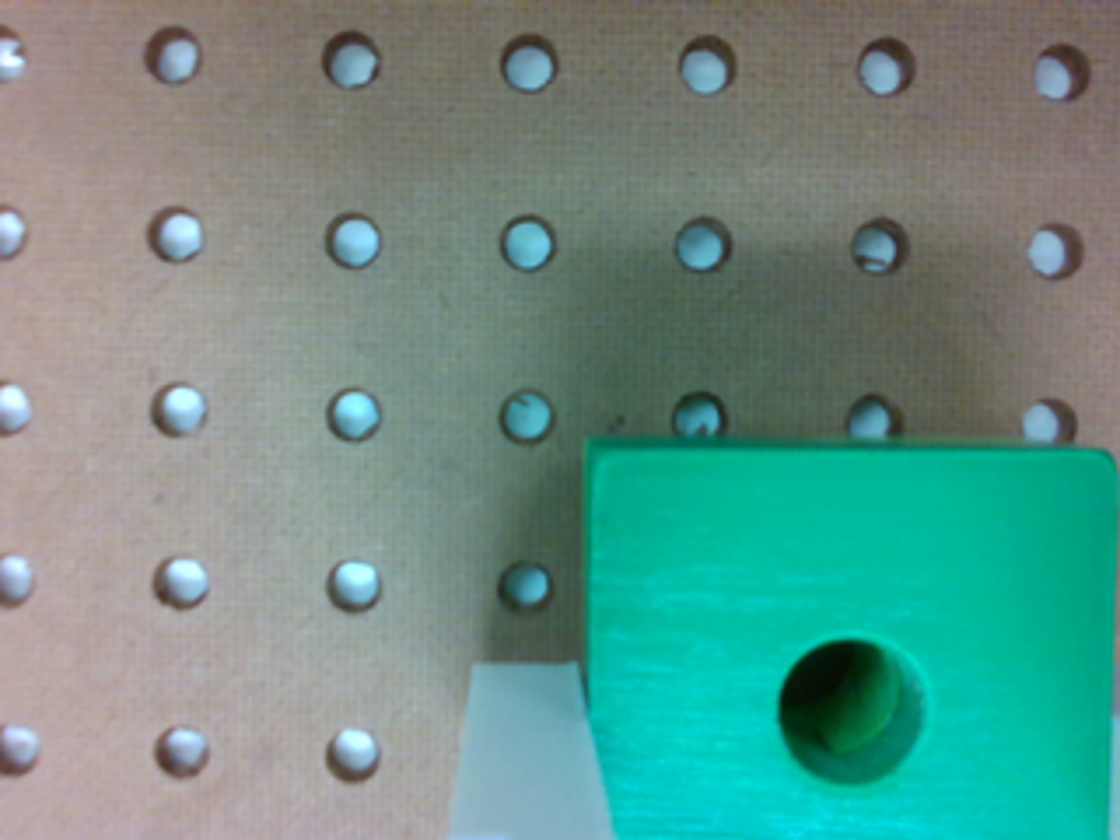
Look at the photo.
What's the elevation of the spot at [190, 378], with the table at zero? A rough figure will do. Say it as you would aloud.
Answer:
zero centimetres
